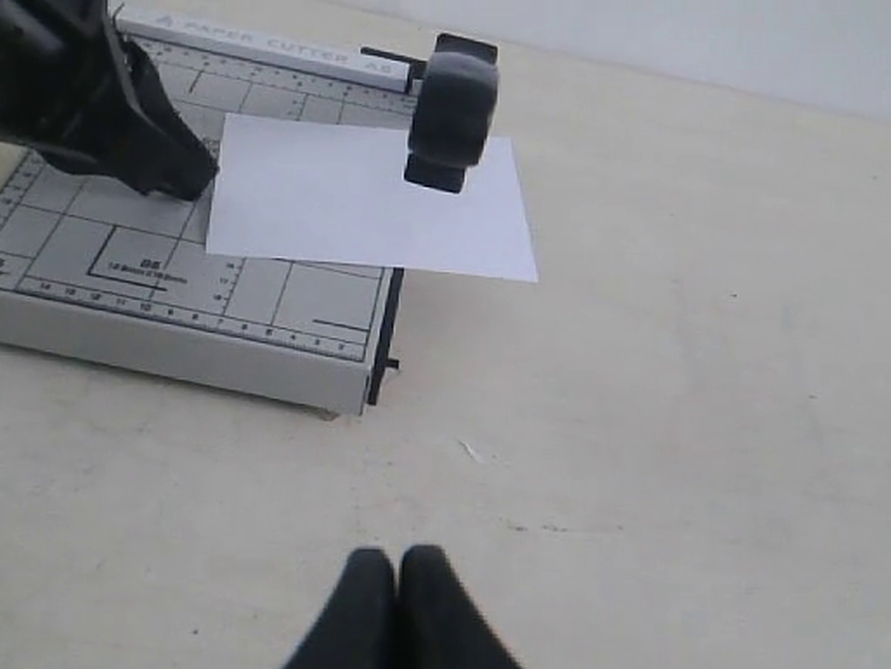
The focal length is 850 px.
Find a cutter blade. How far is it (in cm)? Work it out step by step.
Position in the image: (451, 113)
Opposite edges: (416, 105), (489, 123)
Apparent size = √((489 - 416)² + (123 - 105)²) = 75 px
Physical size ≈ 2.3 cm
Distance = focal length · physical size / apparent size = 850 · 2.3 / 75 = 26.1 cm
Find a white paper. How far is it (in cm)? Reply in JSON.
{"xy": [371, 198], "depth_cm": 41.2}
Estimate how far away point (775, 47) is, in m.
0.589
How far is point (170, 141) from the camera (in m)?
0.343
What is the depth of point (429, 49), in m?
0.595
